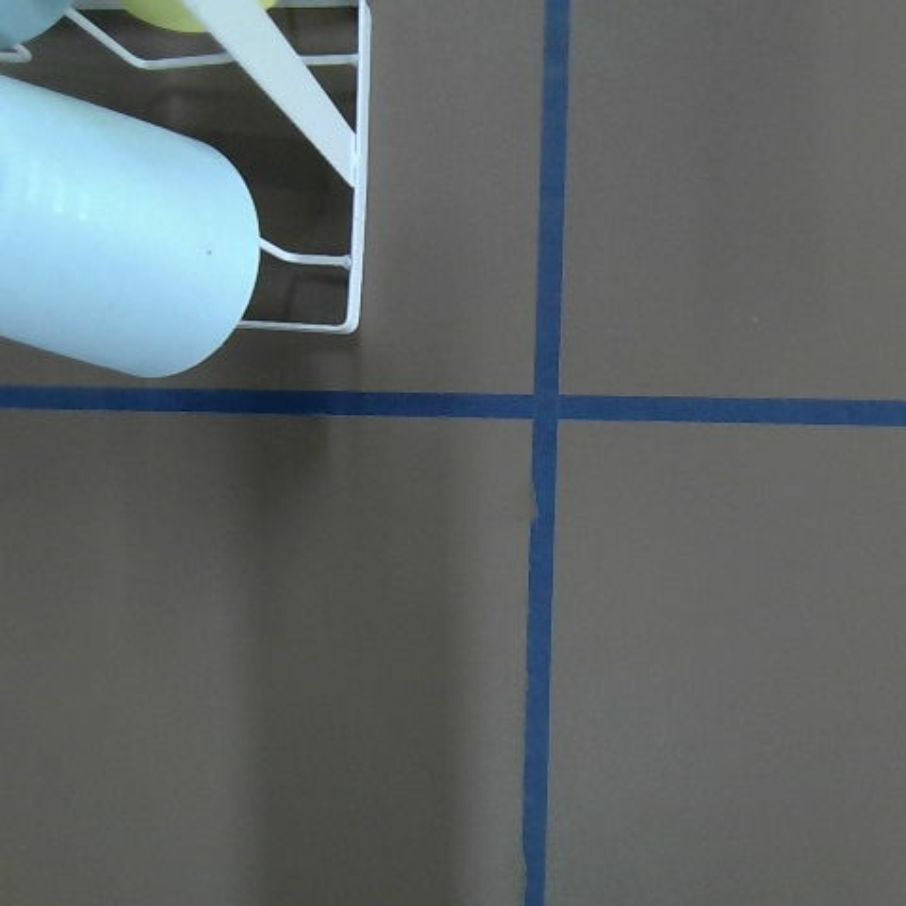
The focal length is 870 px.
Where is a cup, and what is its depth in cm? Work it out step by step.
Pixel: (61, 225)
Opposite edges: (18, 341), (91, 107)
Size in the image = √((91 - 18)² + (341 - 107)²) = 245 px
True size ≈ 6.2 cm
Depth = focal length · true size / size in the image = 870 · 6.2 / 245 = 22.0 cm
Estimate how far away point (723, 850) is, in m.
0.344
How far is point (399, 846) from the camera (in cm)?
35.5
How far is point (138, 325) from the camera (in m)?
0.237
